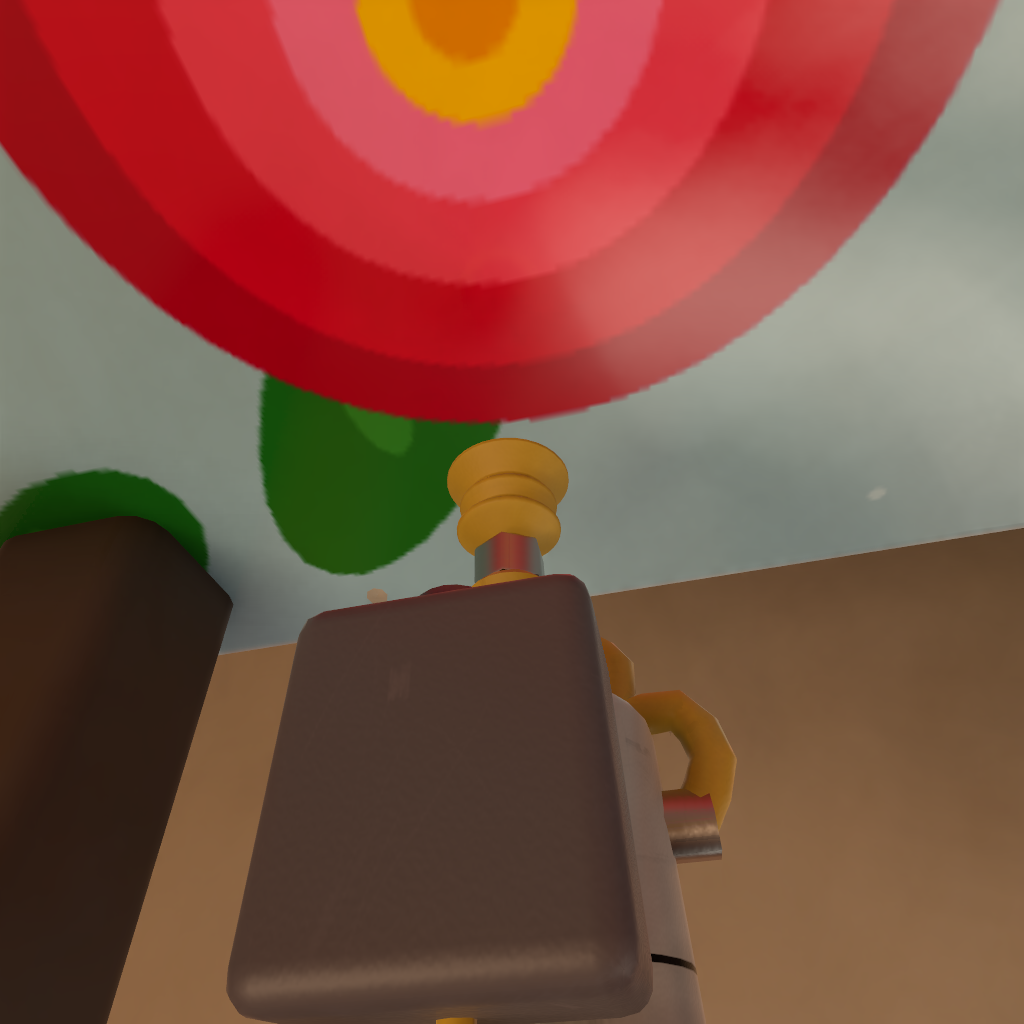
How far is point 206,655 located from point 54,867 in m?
0.07

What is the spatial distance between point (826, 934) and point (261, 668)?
1024 mm

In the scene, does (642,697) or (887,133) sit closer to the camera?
(642,697)

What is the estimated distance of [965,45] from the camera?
0.12 m

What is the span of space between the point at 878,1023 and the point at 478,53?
3.344 ft

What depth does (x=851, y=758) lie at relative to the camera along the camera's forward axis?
0.94 metres

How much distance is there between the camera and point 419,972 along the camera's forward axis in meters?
0.05

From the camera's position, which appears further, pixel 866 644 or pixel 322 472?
pixel 866 644

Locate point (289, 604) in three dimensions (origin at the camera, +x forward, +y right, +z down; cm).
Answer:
(23.1, -7.8, 3.3)

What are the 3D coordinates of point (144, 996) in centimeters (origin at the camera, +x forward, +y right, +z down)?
(94.4, -52.9, 69.8)

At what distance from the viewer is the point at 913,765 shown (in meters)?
0.92

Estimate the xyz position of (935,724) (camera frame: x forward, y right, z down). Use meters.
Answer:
(0.950, 0.613, 0.308)

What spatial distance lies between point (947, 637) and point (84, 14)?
1222 mm

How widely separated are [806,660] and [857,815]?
0.777 ft

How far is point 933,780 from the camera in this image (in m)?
0.90

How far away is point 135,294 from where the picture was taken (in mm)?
144

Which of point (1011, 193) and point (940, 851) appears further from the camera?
point (940, 851)

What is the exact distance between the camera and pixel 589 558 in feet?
0.71

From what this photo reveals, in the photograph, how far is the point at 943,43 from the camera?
11.5 cm

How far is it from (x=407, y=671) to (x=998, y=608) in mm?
1261

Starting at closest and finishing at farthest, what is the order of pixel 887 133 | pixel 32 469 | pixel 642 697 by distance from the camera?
pixel 642 697, pixel 887 133, pixel 32 469

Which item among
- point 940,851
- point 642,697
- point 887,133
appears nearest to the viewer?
point 642,697

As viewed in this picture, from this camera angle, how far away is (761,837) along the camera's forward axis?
904 mm
